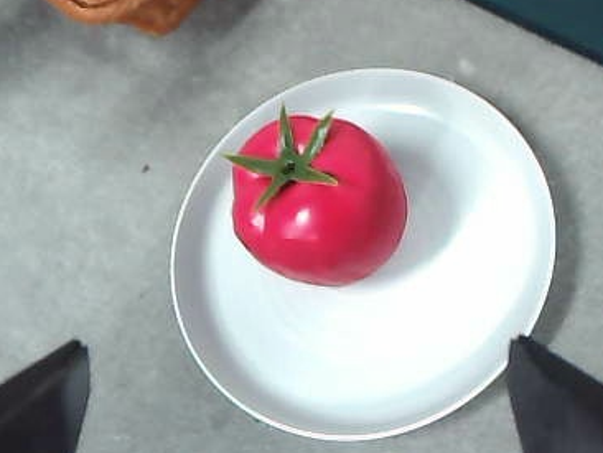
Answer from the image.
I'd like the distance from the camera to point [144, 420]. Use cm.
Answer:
37.1cm from the camera.
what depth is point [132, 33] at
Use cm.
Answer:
47.4cm, roughly.
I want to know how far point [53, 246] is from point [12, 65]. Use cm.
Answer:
Approximately 14.8cm.
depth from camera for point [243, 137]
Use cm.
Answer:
It's about 39.8cm away.
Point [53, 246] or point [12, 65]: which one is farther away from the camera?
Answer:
That would be point [12, 65].
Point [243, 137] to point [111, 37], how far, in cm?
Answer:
It comes to 14.4cm.
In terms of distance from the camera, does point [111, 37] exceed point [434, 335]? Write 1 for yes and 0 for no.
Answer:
1
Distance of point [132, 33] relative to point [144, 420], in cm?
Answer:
About 24.5cm apart.
